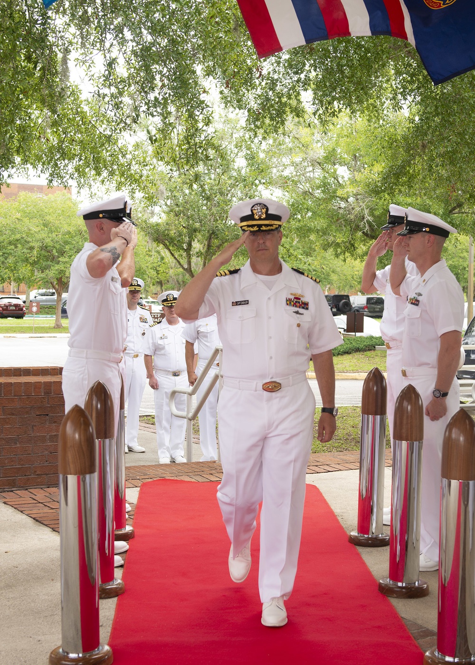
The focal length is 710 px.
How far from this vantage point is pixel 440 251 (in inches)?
191

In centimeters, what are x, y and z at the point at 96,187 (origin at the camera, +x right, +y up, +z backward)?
(-282, 291, -1431)

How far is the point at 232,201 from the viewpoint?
78.1 feet

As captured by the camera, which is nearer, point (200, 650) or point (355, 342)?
point (200, 650)

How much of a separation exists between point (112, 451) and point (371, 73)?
5680 mm

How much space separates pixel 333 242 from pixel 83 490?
23481mm

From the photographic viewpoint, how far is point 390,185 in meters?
11.8

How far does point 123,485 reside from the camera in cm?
502

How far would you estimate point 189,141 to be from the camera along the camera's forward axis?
7910mm

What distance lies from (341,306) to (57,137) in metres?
14.0

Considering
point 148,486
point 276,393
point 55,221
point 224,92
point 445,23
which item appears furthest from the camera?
point 55,221

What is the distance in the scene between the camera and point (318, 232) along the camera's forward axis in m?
25.8

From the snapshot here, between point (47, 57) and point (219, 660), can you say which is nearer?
point (219, 660)

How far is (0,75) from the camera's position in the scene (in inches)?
242

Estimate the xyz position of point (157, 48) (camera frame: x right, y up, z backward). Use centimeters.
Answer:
(-78, 280, -704)

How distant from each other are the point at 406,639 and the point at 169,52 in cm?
573

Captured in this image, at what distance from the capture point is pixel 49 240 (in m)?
41.4

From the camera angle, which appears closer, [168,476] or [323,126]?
[168,476]

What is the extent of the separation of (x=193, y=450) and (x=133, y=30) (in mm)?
5445

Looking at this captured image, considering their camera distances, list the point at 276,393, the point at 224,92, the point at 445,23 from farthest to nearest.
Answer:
the point at 224,92 > the point at 445,23 > the point at 276,393

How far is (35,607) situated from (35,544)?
3.42ft

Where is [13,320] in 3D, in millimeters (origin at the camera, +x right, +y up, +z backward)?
(-14771, 797, -47031)

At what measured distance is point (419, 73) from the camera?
7953 mm
